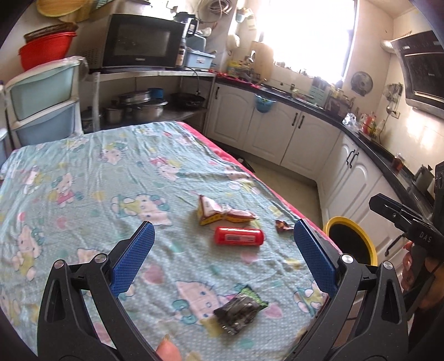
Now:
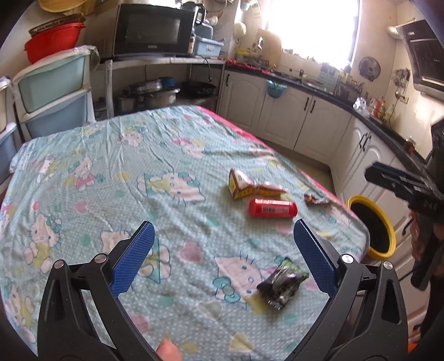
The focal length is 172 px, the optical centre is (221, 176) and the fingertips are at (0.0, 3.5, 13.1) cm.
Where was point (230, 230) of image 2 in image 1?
[193, 256]
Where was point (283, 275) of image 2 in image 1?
[240, 303]
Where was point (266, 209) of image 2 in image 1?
[231, 237]
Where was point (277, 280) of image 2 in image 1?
[233, 308]
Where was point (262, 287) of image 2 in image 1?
[218, 313]
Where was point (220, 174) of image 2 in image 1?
[191, 198]
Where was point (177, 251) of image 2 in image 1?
[142, 273]
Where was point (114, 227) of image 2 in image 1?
[89, 245]
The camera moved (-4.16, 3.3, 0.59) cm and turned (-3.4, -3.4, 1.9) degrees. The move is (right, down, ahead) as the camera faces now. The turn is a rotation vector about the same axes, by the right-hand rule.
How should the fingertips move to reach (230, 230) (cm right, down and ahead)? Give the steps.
Match in image 1: (193, 256)
Lens distortion: too large to triangulate
Depth by eye ≈ 26.8 cm
Right of the camera ≈ 1.4 cm
Down from the camera ≈ 8.7 cm
From the fingertips = (right, down, depth) − fingertips = (1.4, 8.7, 26.8) − (0.0, 3.5, 13.1) = (1.4, 5.2, 13.7) cm
Between the fingers? no
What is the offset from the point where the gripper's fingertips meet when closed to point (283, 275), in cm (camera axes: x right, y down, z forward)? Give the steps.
Match in image 1: (240, 303)
Lens distortion: too large to triangulate
Depth by eye ≈ 19.8 cm
Right of the camera ≈ 8.6 cm
Down from the camera ≈ 13.8 cm
From the fingertips = (right, down, depth) − fingertips = (8.6, 13.8, 19.8) − (0.0, 3.5, 13.1) = (8.6, 10.3, 6.7) cm
Between the fingers? no
